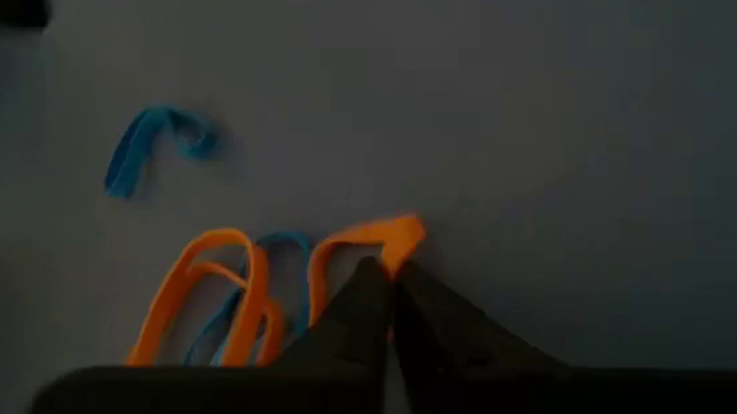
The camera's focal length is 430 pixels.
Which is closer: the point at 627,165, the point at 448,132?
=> the point at 627,165
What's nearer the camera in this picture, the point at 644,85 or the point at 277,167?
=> the point at 644,85
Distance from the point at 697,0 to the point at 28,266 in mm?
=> roughly 263 millimeters
